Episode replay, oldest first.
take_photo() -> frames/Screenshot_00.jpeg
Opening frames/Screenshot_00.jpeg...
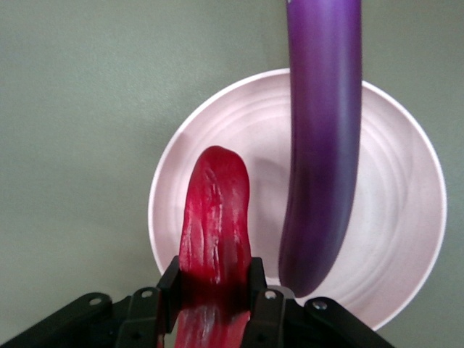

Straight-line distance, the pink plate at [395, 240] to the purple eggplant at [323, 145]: 11 centimetres.
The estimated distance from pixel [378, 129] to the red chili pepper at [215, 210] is 13 centimetres.
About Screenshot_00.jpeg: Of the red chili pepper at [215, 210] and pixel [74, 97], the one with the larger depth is pixel [74, 97].
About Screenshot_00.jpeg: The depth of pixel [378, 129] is 19 centimetres.
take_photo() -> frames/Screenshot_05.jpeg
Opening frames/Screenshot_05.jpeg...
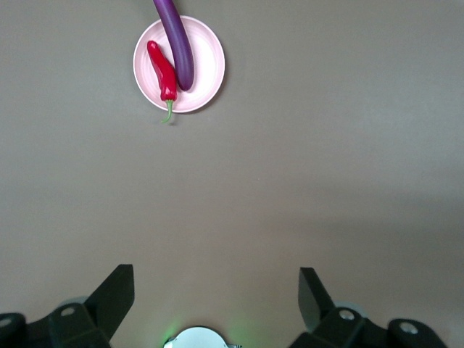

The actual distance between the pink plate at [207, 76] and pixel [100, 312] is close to 57 centimetres.
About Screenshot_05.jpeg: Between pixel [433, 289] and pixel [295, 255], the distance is 35 centimetres.
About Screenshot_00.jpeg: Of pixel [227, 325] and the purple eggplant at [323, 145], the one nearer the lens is pixel [227, 325].
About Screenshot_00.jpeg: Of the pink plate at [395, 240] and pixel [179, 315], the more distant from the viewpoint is the pink plate at [395, 240].
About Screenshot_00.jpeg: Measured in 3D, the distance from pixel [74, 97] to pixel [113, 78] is 3 centimetres.
